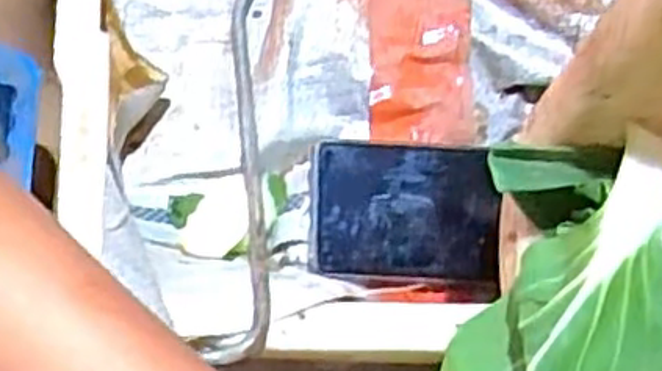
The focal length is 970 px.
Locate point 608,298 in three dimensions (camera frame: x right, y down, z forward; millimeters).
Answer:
(114, 47, 411)

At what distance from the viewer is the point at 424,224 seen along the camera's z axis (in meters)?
0.53

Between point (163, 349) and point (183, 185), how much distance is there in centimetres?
26.8

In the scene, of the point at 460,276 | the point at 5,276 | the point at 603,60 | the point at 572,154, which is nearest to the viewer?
the point at 5,276

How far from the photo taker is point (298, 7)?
1.898 ft

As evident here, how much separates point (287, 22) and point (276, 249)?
0.14 metres

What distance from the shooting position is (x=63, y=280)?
0.29 m

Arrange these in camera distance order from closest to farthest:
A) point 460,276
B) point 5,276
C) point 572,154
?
1. point 5,276
2. point 572,154
3. point 460,276

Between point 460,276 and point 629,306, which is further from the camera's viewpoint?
point 460,276

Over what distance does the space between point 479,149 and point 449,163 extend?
2.3 centimetres

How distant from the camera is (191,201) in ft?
1.76

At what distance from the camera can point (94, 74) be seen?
0.53 m

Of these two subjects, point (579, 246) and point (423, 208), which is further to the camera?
point (423, 208)

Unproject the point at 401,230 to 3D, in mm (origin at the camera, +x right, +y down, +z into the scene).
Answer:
(38, 25, 532)

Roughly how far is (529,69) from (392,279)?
16.3 centimetres

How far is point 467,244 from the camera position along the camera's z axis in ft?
1.77

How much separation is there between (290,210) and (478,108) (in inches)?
4.96

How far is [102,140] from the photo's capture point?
19.65 inches

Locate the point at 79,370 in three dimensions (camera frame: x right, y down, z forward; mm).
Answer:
(-71, 52, 265)

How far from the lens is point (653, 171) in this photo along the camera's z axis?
425 millimetres

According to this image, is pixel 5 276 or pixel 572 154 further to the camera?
pixel 572 154

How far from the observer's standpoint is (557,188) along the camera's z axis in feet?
1.43

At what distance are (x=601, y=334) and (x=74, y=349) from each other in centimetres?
23.3
